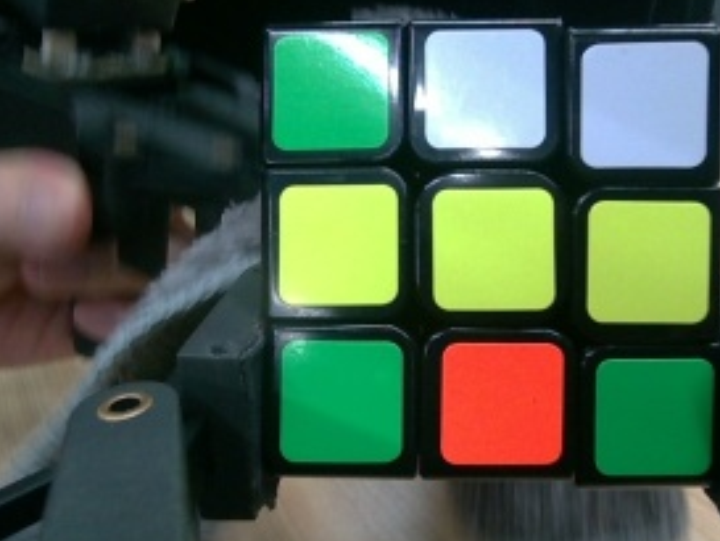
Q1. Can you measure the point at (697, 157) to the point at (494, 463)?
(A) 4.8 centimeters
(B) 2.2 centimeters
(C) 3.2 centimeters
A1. A

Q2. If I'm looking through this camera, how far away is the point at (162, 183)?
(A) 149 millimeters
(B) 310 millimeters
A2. A

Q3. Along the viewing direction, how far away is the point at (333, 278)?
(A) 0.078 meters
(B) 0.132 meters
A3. A

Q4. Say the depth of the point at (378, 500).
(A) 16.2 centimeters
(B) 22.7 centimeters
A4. B

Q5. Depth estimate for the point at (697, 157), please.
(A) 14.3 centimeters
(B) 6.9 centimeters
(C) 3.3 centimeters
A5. B

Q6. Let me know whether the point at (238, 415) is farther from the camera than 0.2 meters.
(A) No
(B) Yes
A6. A

